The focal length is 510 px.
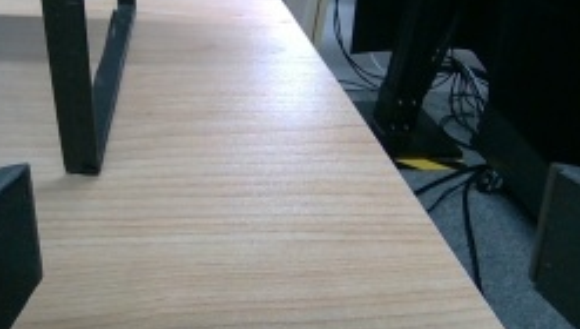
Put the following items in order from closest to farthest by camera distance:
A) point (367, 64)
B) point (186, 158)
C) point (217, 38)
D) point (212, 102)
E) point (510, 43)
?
point (186, 158) < point (212, 102) < point (217, 38) < point (510, 43) < point (367, 64)

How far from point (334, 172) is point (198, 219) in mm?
55

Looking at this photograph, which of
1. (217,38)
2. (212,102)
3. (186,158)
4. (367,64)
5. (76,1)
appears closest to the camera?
(76,1)

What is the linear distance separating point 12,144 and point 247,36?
0.162 m

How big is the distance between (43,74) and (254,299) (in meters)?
0.159

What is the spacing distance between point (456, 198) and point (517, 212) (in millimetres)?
128

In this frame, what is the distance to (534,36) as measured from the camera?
1.096 meters

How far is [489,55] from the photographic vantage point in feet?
4.150

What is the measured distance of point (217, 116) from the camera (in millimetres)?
206

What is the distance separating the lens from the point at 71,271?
0.124 meters

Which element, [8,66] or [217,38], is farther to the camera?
[217,38]

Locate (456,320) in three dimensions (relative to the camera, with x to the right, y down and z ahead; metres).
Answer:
(0.040, 0.038, 0.130)

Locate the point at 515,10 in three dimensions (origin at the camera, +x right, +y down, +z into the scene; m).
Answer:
(0.484, -0.334, 1.143)

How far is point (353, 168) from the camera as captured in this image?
18.6 centimetres

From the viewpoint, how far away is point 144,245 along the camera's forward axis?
0.135m

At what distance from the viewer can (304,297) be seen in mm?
129

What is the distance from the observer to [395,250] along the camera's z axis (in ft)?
0.492

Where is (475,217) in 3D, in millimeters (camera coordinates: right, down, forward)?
(394, 112, 1144)

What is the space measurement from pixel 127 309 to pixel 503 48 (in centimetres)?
122.1

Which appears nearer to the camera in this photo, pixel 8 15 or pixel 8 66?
pixel 8 66

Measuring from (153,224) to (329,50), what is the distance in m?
1.720

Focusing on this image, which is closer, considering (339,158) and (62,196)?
(62,196)

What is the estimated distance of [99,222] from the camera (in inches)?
5.53
